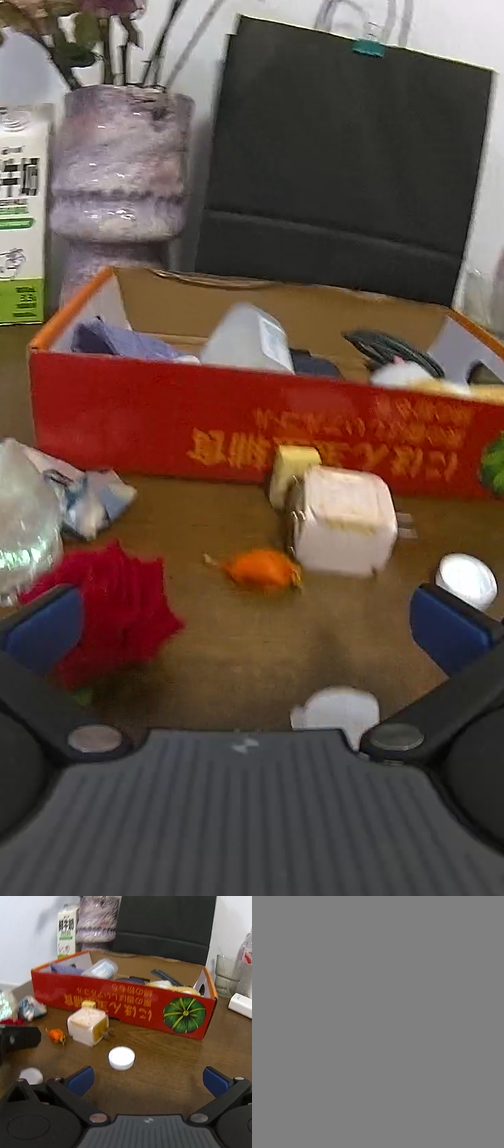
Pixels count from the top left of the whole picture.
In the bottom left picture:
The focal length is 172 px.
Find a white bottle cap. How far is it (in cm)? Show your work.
Position in the image: (121, 1058)
Opposite edges: (108, 1058), (135, 1058)
Size in pixels = 135 − 108 = 27 px
True size ≈ 3.1 cm
Distance = focal length × true size ÷ size in pixels = 172 × 3.1 ÷ 27 = 19.7 cm
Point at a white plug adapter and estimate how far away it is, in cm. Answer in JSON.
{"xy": [86, 1025], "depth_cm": 20.2}
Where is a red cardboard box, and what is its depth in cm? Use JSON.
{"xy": [126, 1008], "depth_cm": 25.3}
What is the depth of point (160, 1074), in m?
0.194
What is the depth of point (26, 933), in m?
0.588
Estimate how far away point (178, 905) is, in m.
0.350
